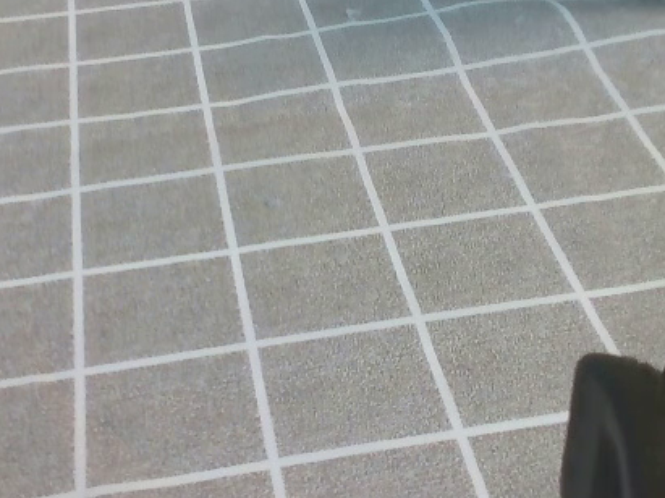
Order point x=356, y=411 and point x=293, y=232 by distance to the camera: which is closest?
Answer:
point x=356, y=411
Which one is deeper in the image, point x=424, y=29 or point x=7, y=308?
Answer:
point x=424, y=29
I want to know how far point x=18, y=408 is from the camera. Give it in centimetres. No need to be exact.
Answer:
26cm
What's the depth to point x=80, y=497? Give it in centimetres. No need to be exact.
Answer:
24cm
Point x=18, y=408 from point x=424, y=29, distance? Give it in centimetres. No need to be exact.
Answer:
22cm
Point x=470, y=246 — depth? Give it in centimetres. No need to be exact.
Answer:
31cm
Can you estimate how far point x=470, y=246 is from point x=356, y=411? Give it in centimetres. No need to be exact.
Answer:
7cm
